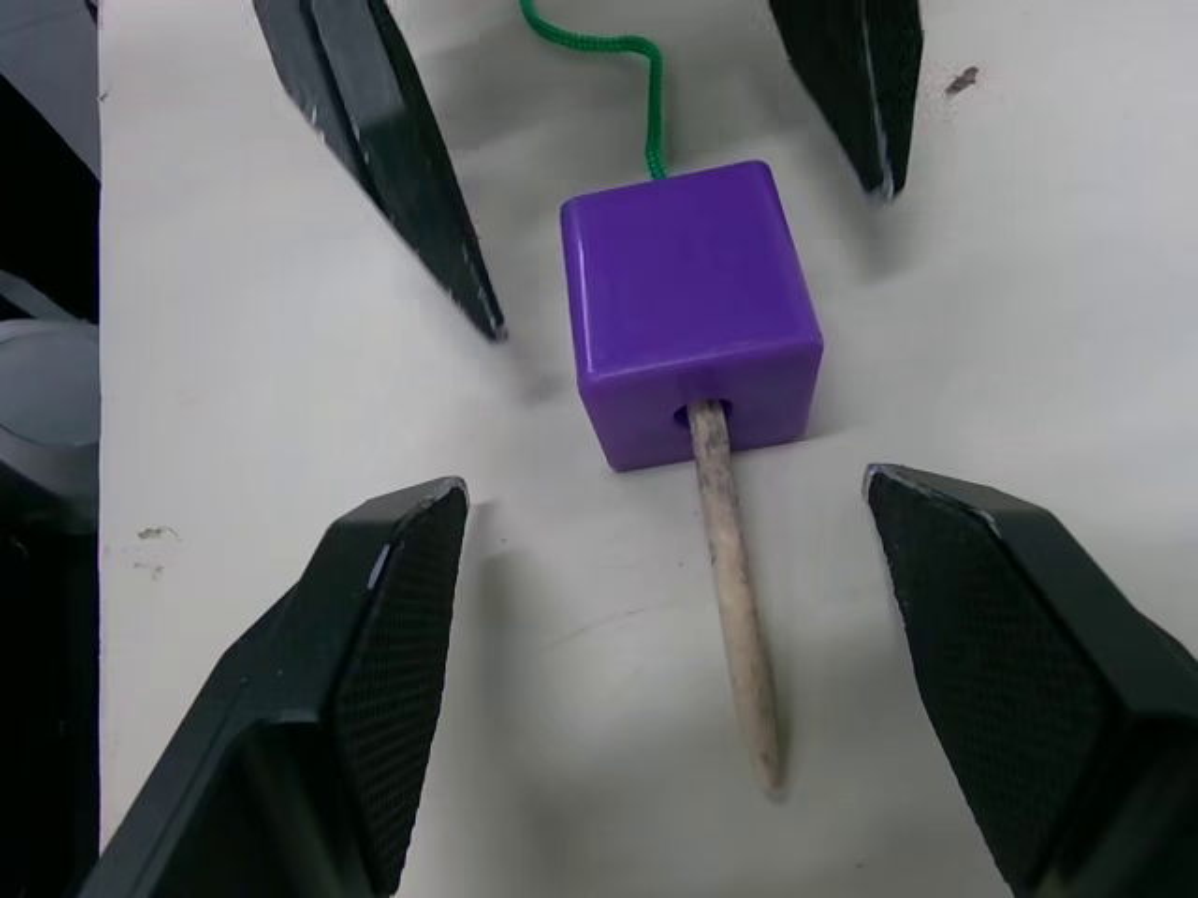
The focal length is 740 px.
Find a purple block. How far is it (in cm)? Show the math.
Location: (693, 309)
Endpoints: (573, 340), (808, 293)
Apparent span = √((808 − 573)² + (340 − 293)²) = 240 px
True span ≈ 2.9 cm
Depth = focal length × true span ÷ apparent span = 740 × 2.9 ÷ 240 = 8.9 cm
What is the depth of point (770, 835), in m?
0.087
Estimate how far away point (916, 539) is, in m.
0.092
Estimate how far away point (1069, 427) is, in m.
0.101
